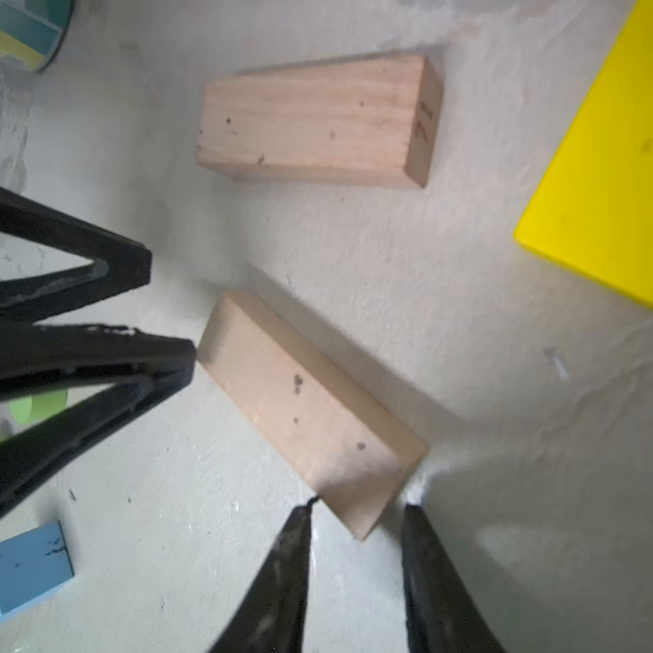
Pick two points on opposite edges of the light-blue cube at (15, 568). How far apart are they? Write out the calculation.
Physical size ≈ 3.2 cm
Edge pixels: (1, 542), (34, 604)
Size in pixels = √((34 − 1)² + (604 − 542)²) = 70 px
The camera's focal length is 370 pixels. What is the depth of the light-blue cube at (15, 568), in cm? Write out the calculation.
Depth = focal length × physical size ÷ size in pixels = 370 × 3.2 ÷ 70 = 16.9 cm
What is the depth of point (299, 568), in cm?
7.4
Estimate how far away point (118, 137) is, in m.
0.17
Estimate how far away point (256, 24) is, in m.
0.12
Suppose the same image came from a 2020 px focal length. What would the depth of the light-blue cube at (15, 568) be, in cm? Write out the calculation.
Depth = focal length × physical size ÷ size in pixels = 2020 × 3.2 ÷ 70 = 92.3 cm
